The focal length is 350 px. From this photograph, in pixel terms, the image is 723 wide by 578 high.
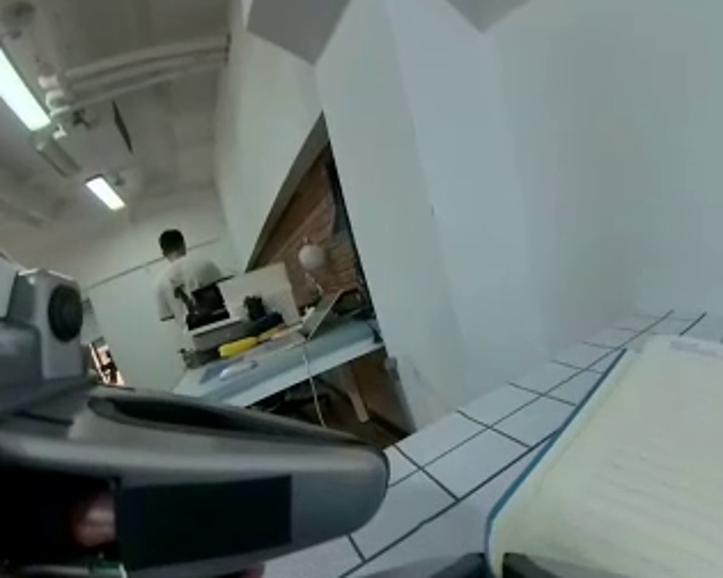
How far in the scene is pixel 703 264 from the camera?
325 mm

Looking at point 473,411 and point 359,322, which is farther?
point 359,322

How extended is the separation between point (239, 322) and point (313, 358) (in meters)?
0.730

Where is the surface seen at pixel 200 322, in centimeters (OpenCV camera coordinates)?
(-89.7, 15.3, 200.4)

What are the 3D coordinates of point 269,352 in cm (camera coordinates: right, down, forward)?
(-27.9, 17.9, 107.6)

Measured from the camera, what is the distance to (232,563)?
6.7 centimetres

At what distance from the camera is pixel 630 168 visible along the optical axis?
41.3cm

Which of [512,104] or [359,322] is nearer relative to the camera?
[512,104]

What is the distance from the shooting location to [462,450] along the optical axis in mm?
235

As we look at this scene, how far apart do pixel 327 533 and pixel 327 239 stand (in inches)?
69.02

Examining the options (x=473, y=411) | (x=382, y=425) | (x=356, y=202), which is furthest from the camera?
(x=382, y=425)

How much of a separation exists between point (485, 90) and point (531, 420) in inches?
24.47

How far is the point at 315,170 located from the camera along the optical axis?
1.651 meters

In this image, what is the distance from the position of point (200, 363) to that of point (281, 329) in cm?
36.5

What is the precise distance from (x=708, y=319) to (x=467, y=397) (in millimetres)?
439

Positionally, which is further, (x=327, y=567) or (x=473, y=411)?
(x=473, y=411)

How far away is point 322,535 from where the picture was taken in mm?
80

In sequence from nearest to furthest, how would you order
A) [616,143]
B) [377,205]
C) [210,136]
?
[616,143]
[377,205]
[210,136]

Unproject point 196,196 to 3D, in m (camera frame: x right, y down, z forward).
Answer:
(-2.264, -1.297, 4.993)

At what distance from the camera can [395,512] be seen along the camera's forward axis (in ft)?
0.637

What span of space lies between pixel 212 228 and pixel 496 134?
5.016 metres

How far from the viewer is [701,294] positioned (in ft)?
1.089

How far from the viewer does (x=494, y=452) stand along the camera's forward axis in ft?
0.715
